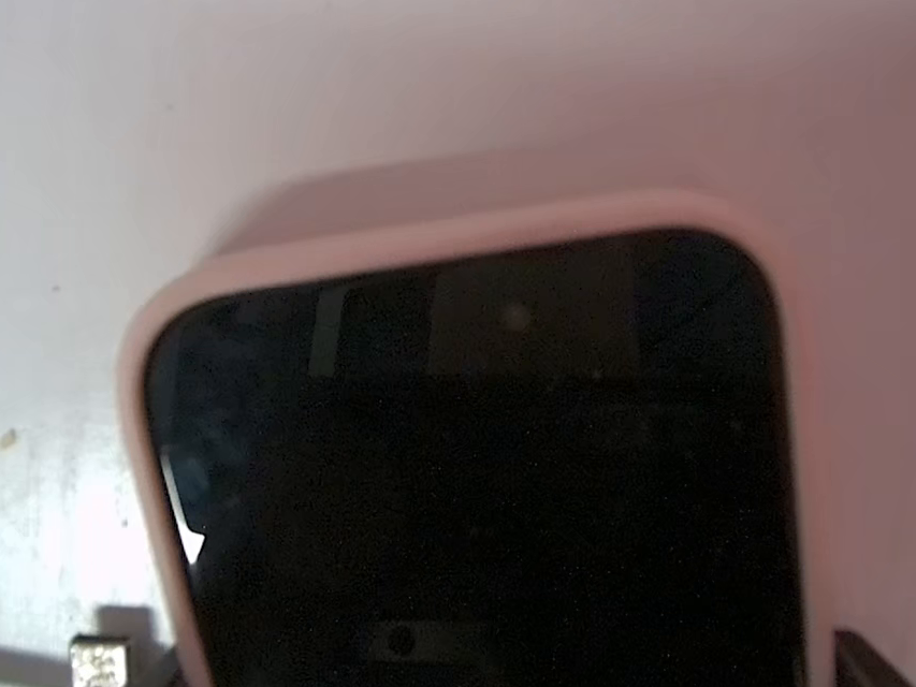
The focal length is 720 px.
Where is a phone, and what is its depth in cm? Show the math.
Position in the image: (461, 442)
Edges: (172, 615), (799, 552)
Size in the image = √((799 − 172)² + (615 − 552)²) = 630 px
Physical size ≈ 7.2 cm
Distance from the camera = focal length × physical size / size in the image = 720 × 7.2 / 630 = 8.2 cm
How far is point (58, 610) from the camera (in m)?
0.098
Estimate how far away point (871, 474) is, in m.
0.094
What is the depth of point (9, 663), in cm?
9.9
